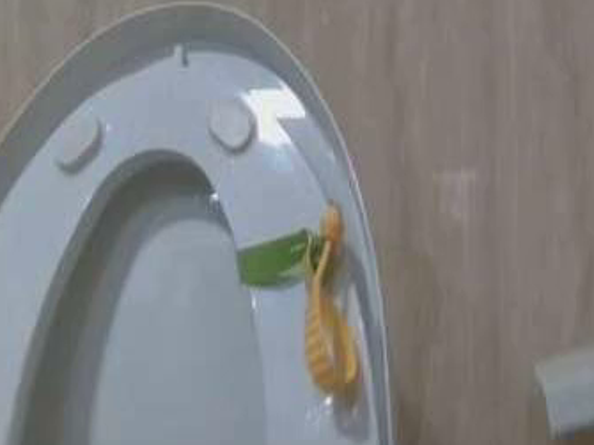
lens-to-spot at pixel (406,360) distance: 73.1 cm
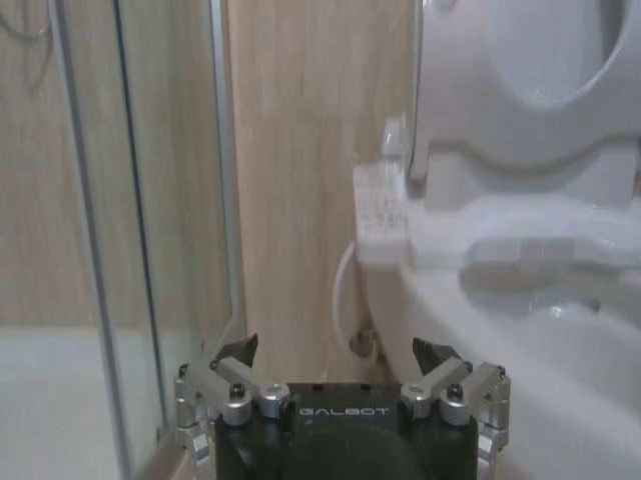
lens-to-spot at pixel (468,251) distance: 50.7 cm
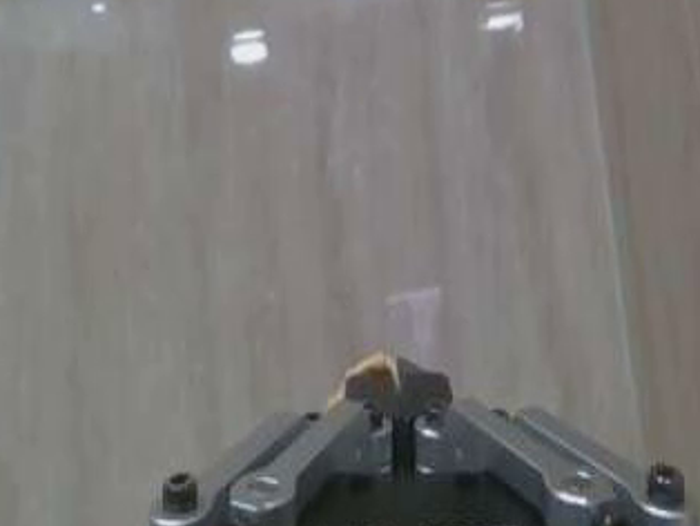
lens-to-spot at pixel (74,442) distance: 80.6 cm
